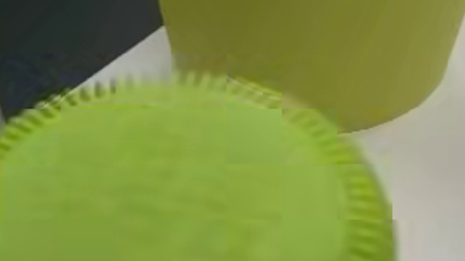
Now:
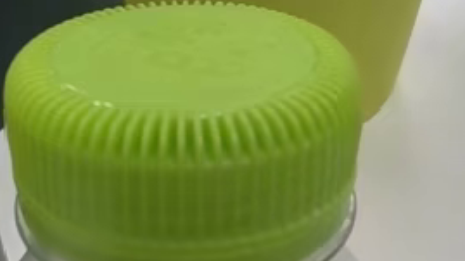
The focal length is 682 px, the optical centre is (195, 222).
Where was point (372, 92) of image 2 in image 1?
[427, 71]
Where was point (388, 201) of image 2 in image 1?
[450, 190]
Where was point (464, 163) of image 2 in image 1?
out of view
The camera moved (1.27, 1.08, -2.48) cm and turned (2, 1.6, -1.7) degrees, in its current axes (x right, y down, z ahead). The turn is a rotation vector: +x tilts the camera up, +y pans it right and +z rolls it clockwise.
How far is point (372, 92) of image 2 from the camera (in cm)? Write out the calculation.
In image 1: (427, 71)
Lens distortion: small
With the camera's turn undone = (427, 71) rotated by (-2, -1.6, 1.7) degrees = (408, 104)
Disparity in x = 408 - 372 = 36 px
Pixels from centre = 408 - 195 = 213 px
Depth = (focal length · move right - pixels from centre · move ahead) / disparity = (682 · 1.27 - 213 · (-2.48)) / 36 = (866.14 - (-528.24)) / 36 = 1394.38 / 36 = 38.7 cm
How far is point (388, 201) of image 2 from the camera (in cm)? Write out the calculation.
In image 1: (450, 190)
Lens distortion: small
With the camera's turn undone = (450, 190) rotated by (-2, -1.6, 1.7) degrees = (429, 221)
Disparity in x = 429 - 388 = 41 px
Pixels from centre = 429 - 195 = 234 px
Depth = (focal length · move right - pixels from centre · move ahead) / disparity = (682 · 1.27 - 234 · (-2.48)) / 41 = (866.14 - (-580.32)) / 41 = 1446.46 / 41 = 35.3 cm
